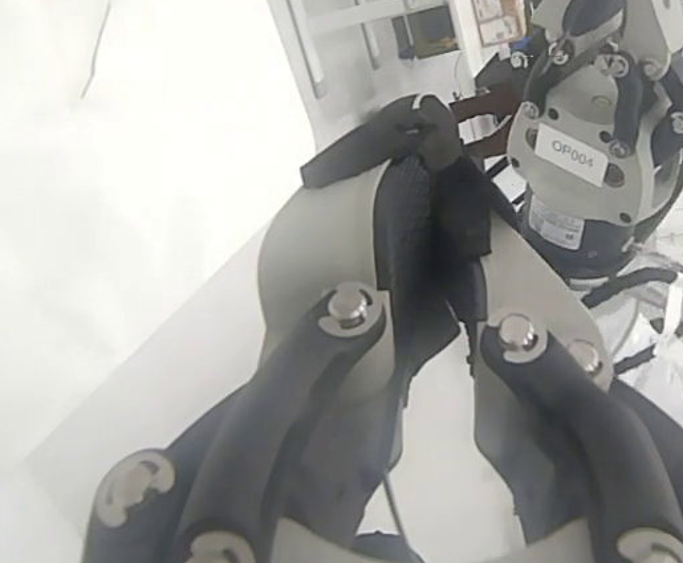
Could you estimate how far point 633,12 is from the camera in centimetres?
18.1

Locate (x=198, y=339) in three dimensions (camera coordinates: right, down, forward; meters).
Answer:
(-0.304, 0.110, 1.472)

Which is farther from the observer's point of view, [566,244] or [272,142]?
[272,142]

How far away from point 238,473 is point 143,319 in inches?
12.86

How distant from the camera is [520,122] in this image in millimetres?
245

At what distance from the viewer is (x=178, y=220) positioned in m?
0.424

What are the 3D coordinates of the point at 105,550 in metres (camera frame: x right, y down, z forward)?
(-0.025, 0.029, 0.079)

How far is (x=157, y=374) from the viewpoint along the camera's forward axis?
1354 mm

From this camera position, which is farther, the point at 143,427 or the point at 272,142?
the point at 143,427

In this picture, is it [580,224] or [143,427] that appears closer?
[580,224]

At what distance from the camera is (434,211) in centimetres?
12.3

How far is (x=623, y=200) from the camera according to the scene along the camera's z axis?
0.225 meters

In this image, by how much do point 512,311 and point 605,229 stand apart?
7.01 inches

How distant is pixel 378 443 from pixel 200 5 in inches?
18.07

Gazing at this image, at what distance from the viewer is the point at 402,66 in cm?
300.4

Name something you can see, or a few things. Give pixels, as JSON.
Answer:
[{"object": "thin dark strand", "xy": [397, 518]}]

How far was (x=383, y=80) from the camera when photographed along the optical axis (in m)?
2.762

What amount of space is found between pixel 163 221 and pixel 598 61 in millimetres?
297
